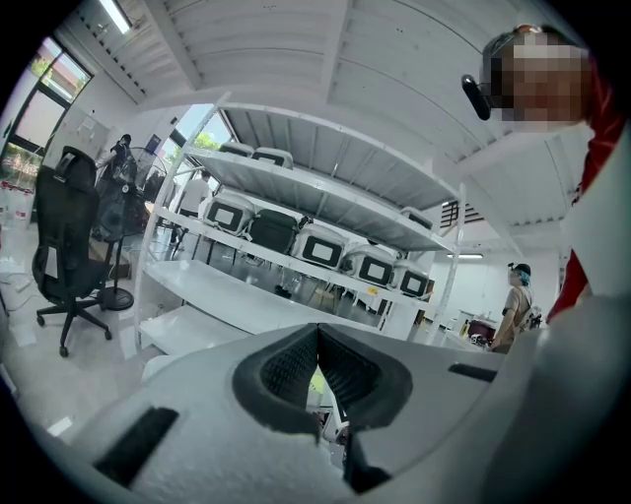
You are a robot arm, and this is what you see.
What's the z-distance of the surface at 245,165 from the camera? 69.7 cm.
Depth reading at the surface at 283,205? 132.3 cm.
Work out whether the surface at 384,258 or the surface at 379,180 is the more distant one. The surface at 379,180.
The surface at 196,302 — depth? 66.1 cm.
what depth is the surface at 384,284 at 92.4 cm.
